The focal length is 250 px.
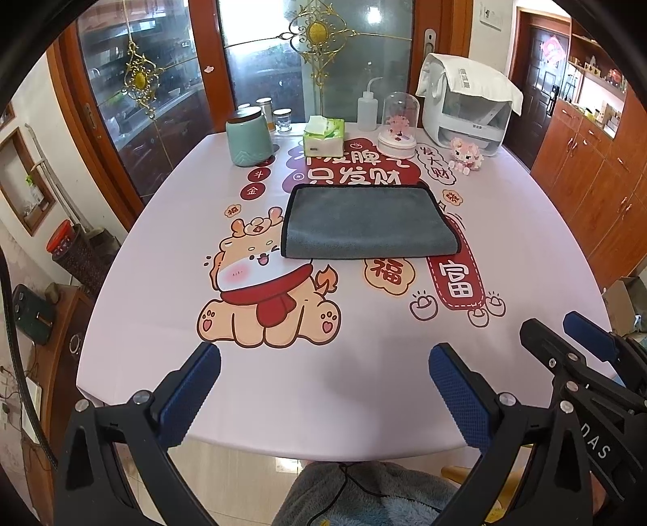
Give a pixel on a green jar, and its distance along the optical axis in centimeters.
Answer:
(248, 137), 50.9 centimeters

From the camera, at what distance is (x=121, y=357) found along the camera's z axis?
0.298 meters

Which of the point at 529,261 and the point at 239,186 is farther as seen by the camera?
the point at 239,186

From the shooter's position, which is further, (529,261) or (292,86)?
(292,86)

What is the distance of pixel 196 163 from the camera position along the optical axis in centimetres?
62.2

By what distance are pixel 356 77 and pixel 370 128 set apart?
212 mm

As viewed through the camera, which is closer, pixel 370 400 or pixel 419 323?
pixel 370 400

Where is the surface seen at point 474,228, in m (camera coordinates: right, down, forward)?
(0.309, -0.093, 0.429)

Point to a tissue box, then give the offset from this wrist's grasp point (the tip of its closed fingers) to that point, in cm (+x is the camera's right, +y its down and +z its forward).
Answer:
(323, 137), offset (0.5, -36.4, 40.6)

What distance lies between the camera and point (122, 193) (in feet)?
3.192

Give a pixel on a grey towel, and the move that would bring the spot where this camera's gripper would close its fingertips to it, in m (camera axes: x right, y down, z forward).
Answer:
[366,220], offset (0.078, -0.128, 0.295)

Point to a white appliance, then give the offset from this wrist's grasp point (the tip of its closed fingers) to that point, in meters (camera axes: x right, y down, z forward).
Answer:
(469,109), offset (0.430, -0.516, 0.380)

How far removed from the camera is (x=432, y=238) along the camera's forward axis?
1.265 ft

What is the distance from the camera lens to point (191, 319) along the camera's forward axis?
34.0cm

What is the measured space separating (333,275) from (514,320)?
0.314m

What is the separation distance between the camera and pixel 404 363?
11.61 inches

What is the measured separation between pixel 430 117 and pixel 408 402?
75.6 centimetres

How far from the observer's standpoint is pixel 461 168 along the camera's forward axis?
1.786 feet

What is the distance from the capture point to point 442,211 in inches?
18.02

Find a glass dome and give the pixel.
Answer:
(398, 125)

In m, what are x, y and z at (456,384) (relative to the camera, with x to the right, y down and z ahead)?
(0.054, 0.044, 0.082)

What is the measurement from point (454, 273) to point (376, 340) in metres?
0.181

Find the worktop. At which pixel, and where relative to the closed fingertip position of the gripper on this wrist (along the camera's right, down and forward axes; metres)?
[525, 251], offset (0.430, -0.082, 0.262)
